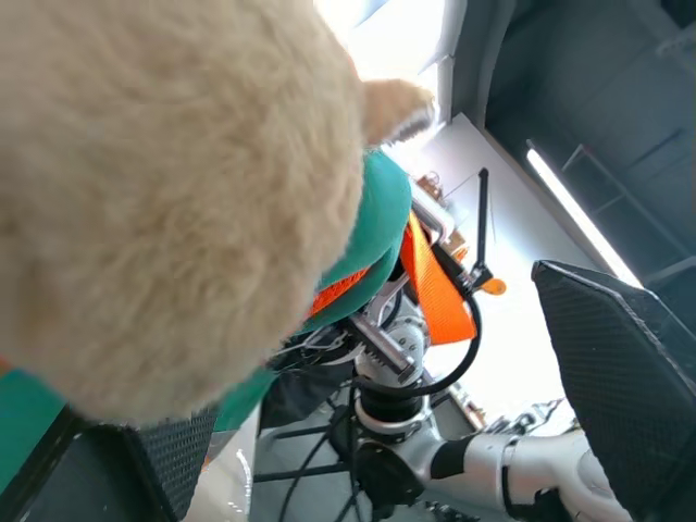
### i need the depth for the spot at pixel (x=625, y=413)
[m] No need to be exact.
~0.07 metres

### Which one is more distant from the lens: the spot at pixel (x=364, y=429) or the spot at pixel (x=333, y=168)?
the spot at pixel (x=364, y=429)

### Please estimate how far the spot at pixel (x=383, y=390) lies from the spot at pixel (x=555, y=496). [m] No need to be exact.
~0.14 metres

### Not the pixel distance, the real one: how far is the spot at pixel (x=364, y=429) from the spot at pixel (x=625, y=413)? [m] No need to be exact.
~0.33 metres

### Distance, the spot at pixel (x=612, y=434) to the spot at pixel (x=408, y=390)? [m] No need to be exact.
~0.27 metres

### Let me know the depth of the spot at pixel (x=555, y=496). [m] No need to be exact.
~0.29 metres

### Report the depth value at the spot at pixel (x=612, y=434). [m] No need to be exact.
~0.07 metres

